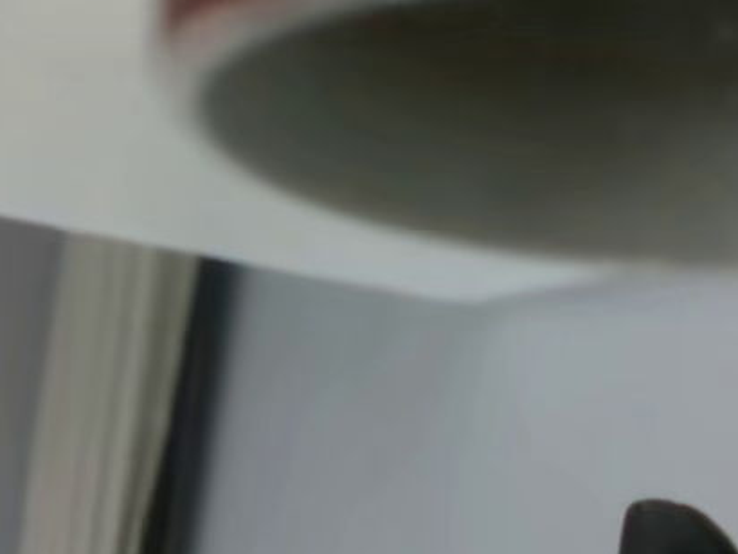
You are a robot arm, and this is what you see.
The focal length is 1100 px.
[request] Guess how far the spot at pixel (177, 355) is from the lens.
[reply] Close to 104.9 cm.
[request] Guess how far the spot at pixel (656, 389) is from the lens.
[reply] Close to 53.8 cm.
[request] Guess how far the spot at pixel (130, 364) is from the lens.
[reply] Close to 103.2 cm.
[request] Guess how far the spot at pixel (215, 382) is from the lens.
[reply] Close to 107.3 cm.
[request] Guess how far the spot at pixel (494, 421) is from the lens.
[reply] Close to 65.2 cm.
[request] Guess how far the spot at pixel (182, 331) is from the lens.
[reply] Close to 105.0 cm.
